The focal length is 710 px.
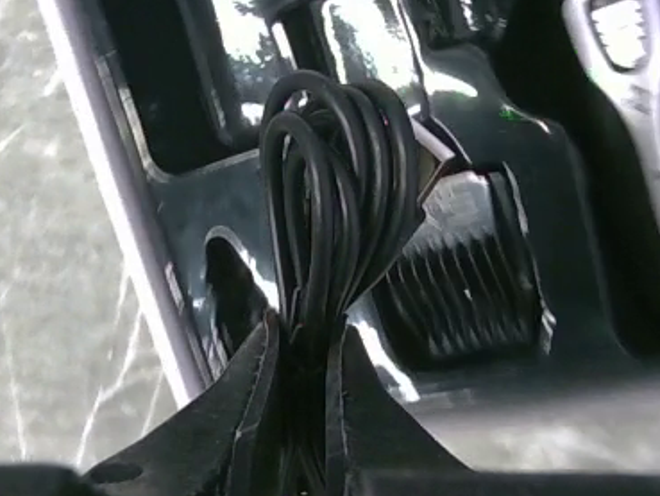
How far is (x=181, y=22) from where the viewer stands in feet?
0.886

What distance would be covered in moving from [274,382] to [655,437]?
0.655 ft

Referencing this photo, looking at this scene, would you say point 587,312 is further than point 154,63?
No

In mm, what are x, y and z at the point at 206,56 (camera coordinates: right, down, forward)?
(-48, -74, 272)

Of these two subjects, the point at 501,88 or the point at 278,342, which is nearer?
the point at 278,342

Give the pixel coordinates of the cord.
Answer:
(330,174)

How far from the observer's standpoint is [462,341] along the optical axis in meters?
0.222

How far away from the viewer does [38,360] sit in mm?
361

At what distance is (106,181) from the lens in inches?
9.70

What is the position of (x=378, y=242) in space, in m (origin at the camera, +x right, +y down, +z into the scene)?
(0.007, -0.001, 0.109)

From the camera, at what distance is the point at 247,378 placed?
0.108 meters

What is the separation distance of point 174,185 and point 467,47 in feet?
0.359

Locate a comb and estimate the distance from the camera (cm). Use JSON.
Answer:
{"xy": [462, 273], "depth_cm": 21.9}

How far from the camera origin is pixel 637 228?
0.197 meters

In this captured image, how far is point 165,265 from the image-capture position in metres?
0.250

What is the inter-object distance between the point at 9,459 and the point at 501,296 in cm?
30.2

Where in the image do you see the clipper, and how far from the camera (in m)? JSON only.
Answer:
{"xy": [625, 22], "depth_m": 0.188}

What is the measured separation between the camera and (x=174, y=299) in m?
0.250

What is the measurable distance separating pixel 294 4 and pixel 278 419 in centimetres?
18.5

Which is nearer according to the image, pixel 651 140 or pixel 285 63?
pixel 651 140

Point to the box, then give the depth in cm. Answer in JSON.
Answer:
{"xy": [86, 92], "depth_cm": 24.2}
